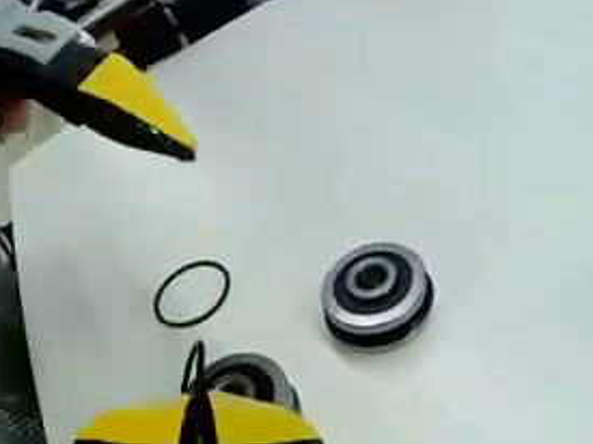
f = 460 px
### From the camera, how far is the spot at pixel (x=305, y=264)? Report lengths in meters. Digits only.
0.218

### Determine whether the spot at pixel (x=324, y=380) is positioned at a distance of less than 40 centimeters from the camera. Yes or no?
Yes.

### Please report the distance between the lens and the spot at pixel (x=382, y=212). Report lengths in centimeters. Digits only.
22.6

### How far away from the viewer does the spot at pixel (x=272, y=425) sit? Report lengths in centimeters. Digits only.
9.2

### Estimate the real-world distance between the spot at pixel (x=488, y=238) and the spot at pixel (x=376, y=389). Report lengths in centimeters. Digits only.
8.2

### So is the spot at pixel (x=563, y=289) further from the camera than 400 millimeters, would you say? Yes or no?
No.

